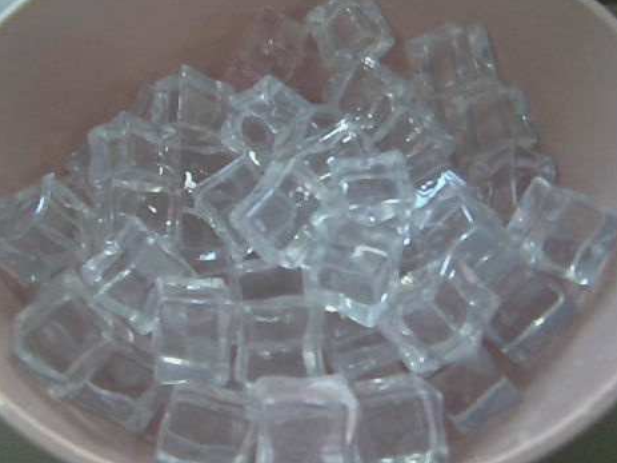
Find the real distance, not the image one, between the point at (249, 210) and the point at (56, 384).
8.0 cm.
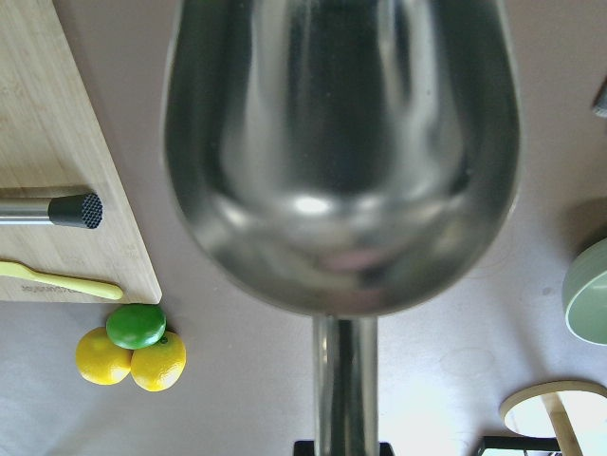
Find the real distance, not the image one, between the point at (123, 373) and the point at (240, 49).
54.0 cm.
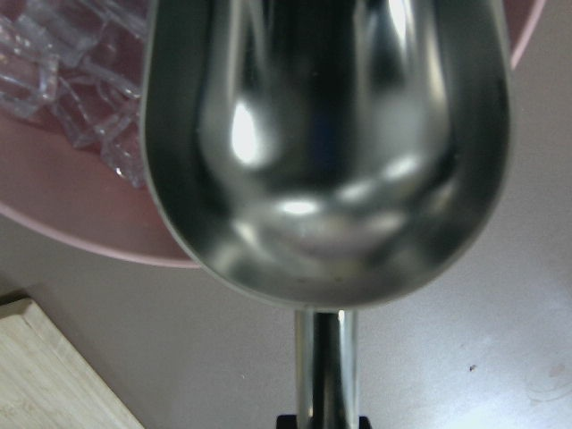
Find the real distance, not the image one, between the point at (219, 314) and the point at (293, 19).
21.7 cm.
